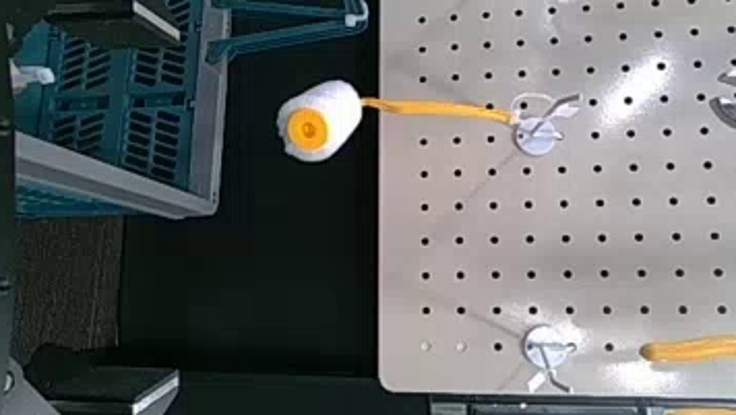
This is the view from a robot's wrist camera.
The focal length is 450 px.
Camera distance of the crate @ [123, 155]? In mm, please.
348 millimeters.
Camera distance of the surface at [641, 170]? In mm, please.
351 millimeters.
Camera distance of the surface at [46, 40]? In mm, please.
377 millimeters.
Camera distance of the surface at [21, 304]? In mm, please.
396 millimeters.
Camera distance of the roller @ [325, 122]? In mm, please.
282 millimeters.
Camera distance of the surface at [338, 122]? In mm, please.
296 millimeters.
